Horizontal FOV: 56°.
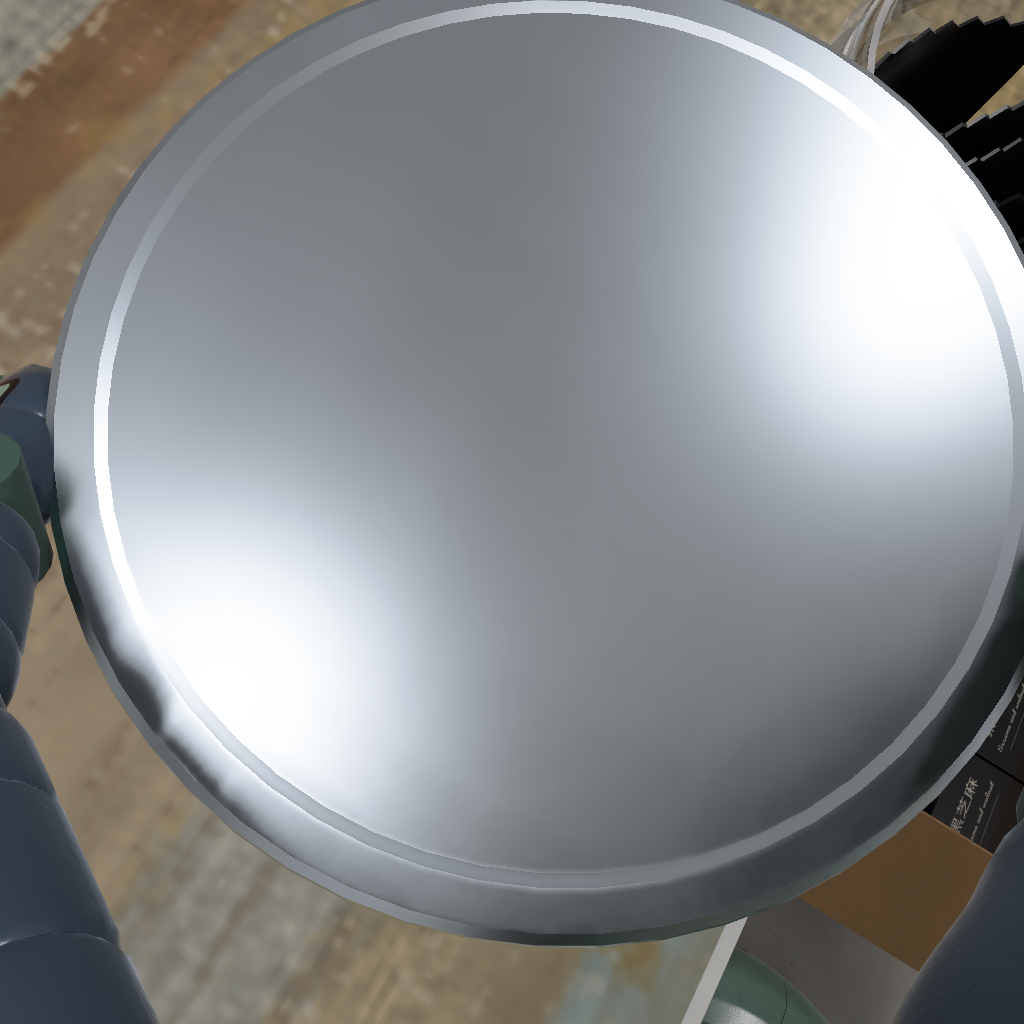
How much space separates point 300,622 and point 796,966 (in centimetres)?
107.5

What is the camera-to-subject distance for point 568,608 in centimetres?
8.0

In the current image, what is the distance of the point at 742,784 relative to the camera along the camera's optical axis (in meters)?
0.08

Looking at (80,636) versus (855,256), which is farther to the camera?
(80,636)

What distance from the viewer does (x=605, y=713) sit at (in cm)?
7.8

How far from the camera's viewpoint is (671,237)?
88 millimetres

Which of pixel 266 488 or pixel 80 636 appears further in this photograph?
pixel 80 636

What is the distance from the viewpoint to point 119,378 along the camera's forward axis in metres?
0.08

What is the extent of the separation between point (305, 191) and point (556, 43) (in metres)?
0.03

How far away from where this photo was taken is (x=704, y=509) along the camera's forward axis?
8.2cm

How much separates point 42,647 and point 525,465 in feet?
0.66

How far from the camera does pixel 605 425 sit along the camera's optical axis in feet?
0.28

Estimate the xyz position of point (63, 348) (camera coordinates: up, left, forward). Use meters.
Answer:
(0.014, 0.039, 0.084)

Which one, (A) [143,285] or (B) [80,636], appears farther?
(B) [80,636]

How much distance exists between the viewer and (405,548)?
0.08m

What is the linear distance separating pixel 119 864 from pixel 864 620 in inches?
8.22

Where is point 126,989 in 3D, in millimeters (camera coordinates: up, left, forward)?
(-23, 18, 46)

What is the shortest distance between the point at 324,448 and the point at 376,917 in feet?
0.62

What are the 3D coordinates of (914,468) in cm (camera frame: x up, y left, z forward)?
(0.4, -3.5, 8.3)

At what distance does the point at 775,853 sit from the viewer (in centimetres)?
7.5

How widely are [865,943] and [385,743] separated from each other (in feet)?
3.63
